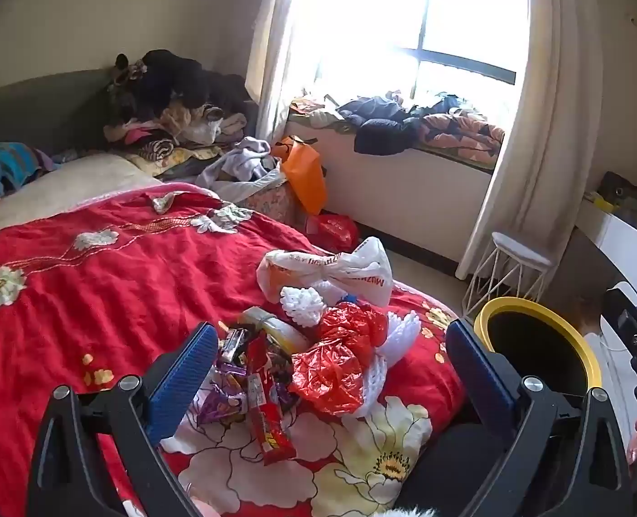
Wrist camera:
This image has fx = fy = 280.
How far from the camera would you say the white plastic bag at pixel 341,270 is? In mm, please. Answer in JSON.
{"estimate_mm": 326}
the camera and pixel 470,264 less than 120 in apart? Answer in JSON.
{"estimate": true}
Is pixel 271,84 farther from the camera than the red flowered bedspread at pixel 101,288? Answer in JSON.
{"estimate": true}
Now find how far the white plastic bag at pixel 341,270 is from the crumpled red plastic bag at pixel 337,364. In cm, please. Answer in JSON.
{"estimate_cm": 12.9}
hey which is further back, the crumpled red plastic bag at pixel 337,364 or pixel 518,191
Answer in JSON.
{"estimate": "pixel 518,191"}
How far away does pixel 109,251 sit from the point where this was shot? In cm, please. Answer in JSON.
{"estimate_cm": 37.0}
